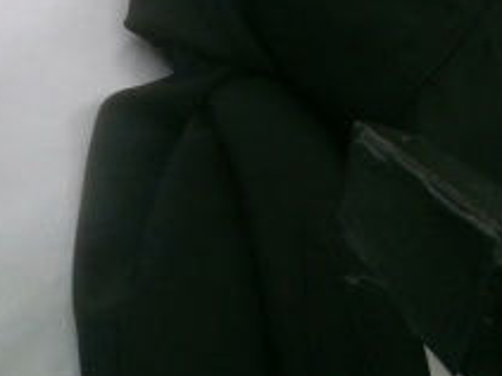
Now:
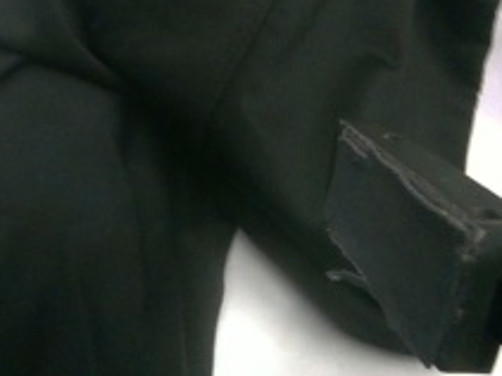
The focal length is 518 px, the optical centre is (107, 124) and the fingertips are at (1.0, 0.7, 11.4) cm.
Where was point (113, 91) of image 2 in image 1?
[305, 104]
